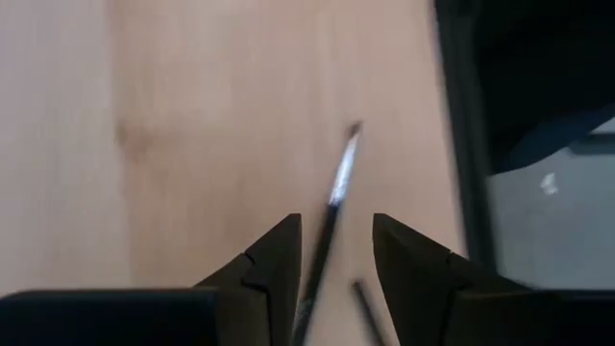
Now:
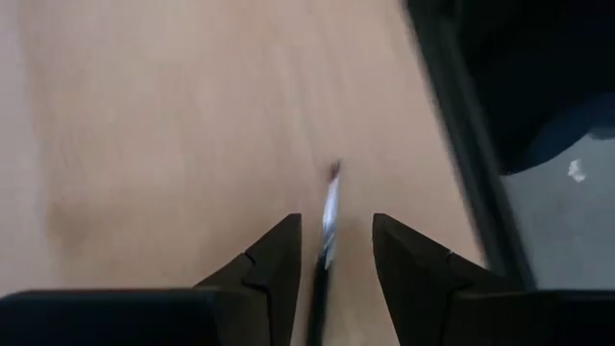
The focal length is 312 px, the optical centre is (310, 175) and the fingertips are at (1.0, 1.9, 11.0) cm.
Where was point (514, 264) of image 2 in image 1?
[490, 254]
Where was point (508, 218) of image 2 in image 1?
[487, 212]
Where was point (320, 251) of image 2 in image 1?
[333, 194]
